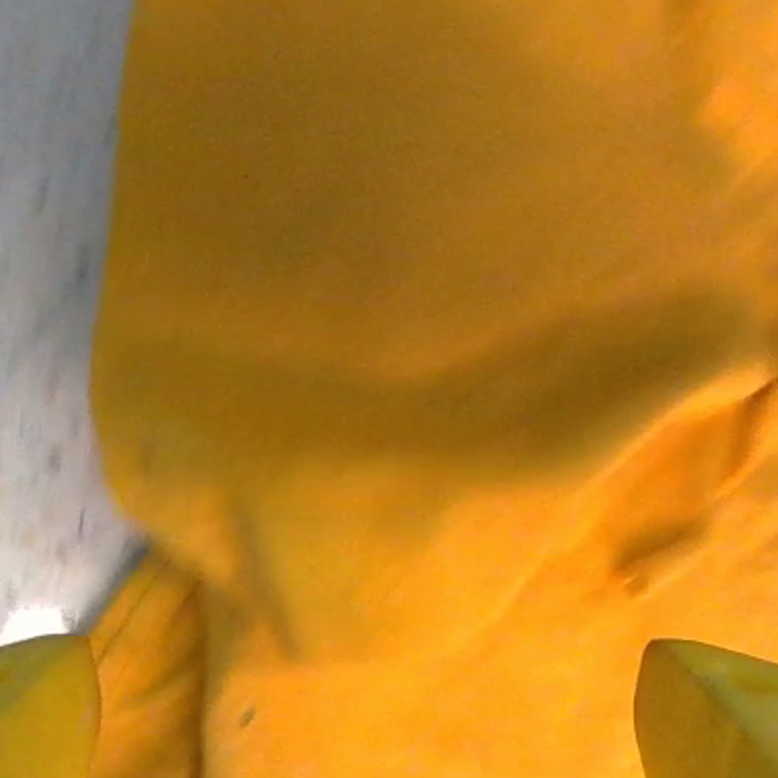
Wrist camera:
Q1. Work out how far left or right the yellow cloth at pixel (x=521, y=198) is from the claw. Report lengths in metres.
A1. Roughly 0.033 metres right.

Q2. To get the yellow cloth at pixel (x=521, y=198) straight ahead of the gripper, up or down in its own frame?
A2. It's up.

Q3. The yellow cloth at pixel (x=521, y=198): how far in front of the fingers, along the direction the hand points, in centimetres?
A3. 10.4 centimetres from the fingertips.

